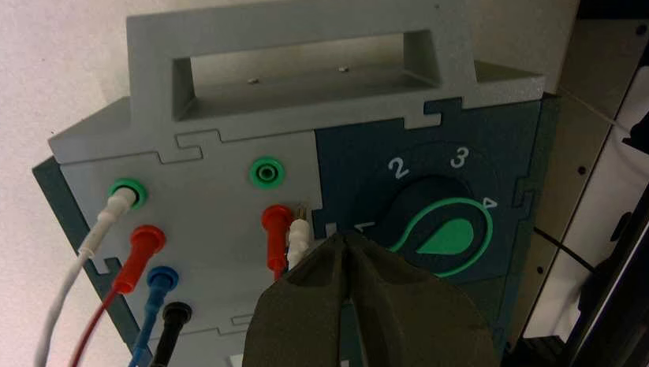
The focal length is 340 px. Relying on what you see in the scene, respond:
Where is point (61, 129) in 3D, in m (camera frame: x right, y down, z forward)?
(-0.159, -0.033, 0.203)

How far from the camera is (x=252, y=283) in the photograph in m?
0.168

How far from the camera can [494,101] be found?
5.70 inches

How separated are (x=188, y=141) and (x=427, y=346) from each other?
109mm

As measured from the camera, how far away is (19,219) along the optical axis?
0.225 meters

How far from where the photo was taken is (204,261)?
15.8cm

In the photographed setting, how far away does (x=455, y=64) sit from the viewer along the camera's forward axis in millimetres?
135

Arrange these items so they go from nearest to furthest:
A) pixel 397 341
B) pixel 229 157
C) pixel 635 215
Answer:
pixel 397 341
pixel 229 157
pixel 635 215

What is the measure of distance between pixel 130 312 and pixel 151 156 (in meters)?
0.087

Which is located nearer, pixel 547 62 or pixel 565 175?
pixel 547 62

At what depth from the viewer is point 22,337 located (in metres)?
0.269

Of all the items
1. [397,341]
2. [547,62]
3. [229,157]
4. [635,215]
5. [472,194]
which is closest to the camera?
[397,341]

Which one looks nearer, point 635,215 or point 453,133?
point 453,133

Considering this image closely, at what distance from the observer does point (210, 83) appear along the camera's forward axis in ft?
0.661

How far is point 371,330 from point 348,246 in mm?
29

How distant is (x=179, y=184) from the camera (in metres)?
0.139

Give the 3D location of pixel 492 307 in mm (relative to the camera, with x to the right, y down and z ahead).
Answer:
(101, 75, 204)

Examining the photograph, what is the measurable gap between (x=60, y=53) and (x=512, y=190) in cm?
25.0

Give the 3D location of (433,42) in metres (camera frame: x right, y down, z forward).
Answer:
(0.042, -0.054, 0.131)

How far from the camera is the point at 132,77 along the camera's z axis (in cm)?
11.9

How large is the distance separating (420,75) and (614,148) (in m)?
0.340

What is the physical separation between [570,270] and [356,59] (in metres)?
0.429
